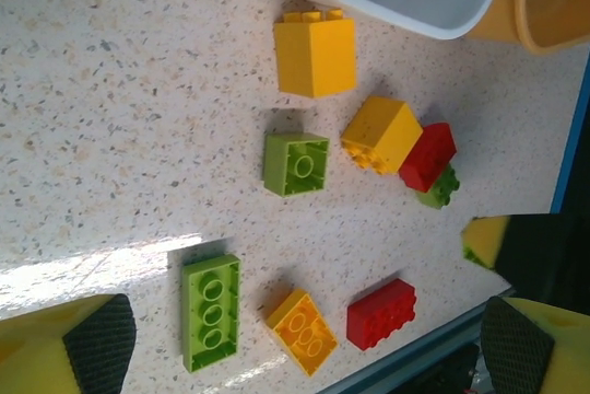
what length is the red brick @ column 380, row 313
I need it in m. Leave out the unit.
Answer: 0.07
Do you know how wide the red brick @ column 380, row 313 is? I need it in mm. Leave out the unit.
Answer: 38
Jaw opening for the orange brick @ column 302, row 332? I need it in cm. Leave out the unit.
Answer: 3
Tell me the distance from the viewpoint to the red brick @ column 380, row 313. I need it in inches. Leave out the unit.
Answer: 13
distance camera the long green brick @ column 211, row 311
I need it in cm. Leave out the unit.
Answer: 25
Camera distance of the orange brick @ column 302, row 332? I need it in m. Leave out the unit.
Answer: 0.28
